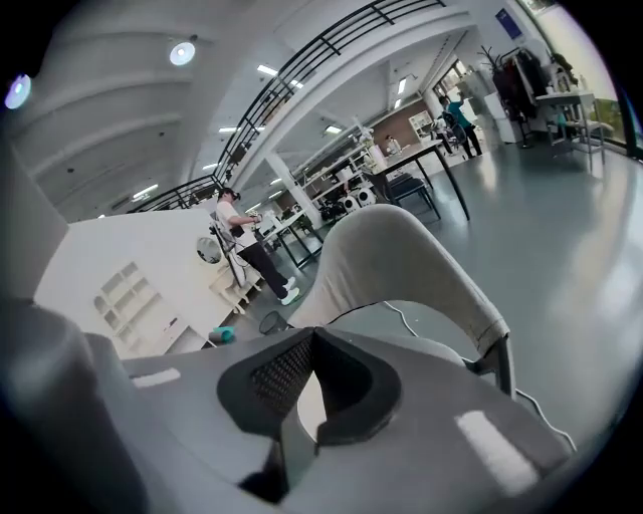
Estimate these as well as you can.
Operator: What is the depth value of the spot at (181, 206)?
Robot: 12.3 ft.
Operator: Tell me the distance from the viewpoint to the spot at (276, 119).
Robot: 8.4 ft.
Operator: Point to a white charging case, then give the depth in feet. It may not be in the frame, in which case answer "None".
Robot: None
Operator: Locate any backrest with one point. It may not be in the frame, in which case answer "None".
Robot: (393, 262)
